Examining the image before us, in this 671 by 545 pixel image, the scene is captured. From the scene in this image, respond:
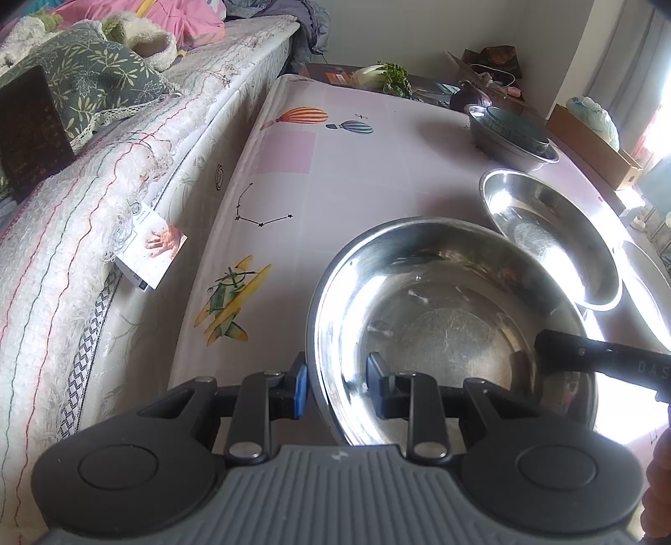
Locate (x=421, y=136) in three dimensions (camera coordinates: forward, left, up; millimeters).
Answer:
(397, -117, 211)

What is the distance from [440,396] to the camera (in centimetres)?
8.6

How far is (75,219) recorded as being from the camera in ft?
0.450

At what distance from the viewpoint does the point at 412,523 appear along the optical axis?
0.132 feet

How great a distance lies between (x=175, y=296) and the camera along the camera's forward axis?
300mm

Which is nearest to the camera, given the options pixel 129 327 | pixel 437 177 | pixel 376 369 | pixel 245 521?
pixel 245 521

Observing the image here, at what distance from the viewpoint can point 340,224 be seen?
0.856 ft

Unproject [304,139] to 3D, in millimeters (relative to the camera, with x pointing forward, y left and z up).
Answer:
(343, 40, 174)

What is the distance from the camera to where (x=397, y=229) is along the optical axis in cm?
19.4

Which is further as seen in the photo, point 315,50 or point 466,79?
point 466,79

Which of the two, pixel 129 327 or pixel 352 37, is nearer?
pixel 129 327

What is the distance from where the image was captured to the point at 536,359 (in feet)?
0.592

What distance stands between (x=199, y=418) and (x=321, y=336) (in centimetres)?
8.2

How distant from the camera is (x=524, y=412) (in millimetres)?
72

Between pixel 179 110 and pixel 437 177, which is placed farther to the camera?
pixel 437 177

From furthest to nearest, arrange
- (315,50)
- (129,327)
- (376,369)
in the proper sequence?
1. (315,50)
2. (129,327)
3. (376,369)

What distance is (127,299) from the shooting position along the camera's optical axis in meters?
0.225

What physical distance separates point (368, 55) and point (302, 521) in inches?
80.02

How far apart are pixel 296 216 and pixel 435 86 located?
32.30 inches

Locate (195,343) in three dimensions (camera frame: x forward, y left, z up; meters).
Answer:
(0.193, 0.096, -0.038)

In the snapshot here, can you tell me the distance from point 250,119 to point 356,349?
678 mm

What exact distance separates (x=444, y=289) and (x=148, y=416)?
19.0 cm

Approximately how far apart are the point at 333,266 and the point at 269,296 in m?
0.063
